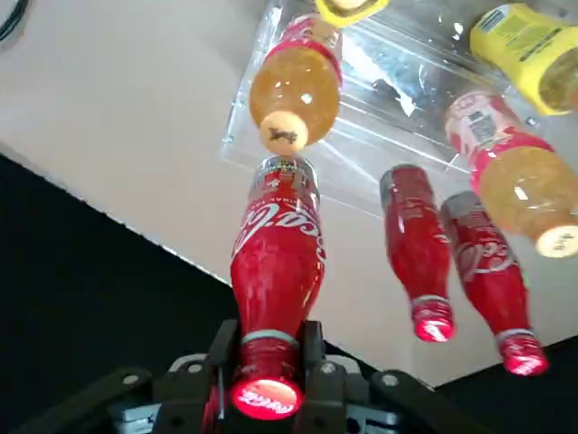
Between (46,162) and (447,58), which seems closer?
(447,58)

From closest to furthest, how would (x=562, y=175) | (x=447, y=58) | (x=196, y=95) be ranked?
(x=562, y=175), (x=447, y=58), (x=196, y=95)

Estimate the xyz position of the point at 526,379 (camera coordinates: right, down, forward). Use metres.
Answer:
(0.542, 0.371, 0.796)

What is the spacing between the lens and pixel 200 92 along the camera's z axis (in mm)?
511

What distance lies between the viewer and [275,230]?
0.604 ft

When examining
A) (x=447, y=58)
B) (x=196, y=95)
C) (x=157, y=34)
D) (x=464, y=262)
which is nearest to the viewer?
(x=464, y=262)

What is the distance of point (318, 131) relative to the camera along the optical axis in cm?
24.5

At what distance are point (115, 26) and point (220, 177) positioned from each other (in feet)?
0.823

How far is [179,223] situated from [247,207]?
0.488m

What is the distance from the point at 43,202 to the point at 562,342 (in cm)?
108.3

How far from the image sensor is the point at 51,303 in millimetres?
561

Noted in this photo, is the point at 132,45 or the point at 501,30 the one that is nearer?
the point at 501,30

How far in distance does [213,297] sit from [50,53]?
49.6 centimetres

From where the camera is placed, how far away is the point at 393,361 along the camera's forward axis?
87.3 cm

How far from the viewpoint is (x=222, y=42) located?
18.34 inches

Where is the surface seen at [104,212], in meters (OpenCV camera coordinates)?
(-0.354, -0.008, 0.682)

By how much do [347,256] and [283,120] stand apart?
497 millimetres

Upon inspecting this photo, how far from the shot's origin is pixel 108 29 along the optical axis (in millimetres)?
474

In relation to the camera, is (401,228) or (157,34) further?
(157,34)

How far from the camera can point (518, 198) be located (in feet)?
0.863

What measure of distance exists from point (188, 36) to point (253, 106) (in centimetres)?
28.9

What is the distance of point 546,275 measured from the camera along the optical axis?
2.088 feet

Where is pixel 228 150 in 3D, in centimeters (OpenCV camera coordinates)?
(-6.2, -6.8, 36.5)
